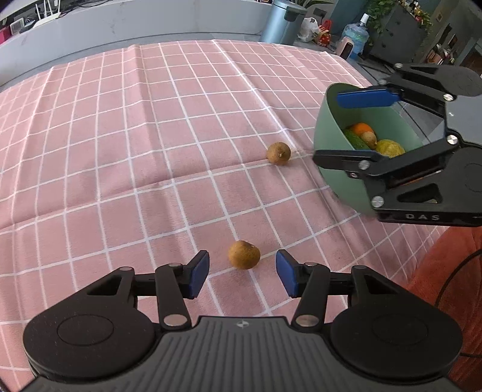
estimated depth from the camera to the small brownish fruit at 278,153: 237mm
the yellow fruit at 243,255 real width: 26mm
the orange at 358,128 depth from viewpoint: 286mm
